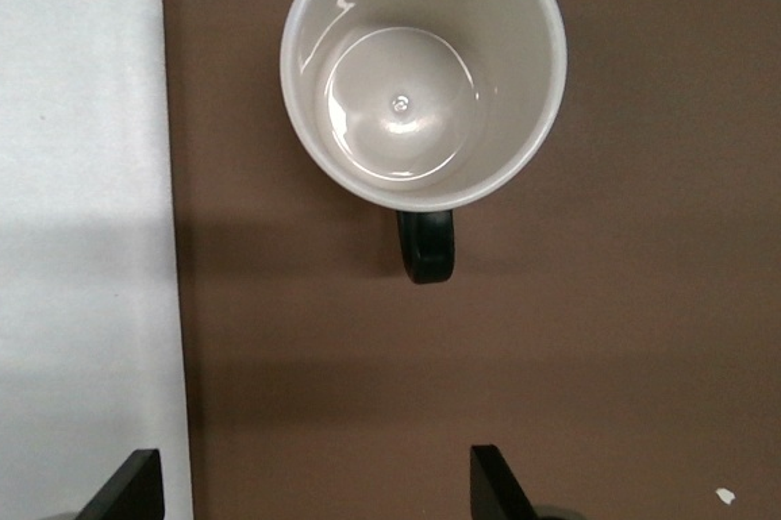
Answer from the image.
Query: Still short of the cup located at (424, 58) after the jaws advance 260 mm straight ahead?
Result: no
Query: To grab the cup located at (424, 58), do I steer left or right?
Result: The cup located at (424, 58)? right.
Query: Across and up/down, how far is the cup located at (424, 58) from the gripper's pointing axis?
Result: Go 47 mm right and 149 mm up.
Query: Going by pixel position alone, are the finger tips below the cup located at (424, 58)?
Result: Yes.
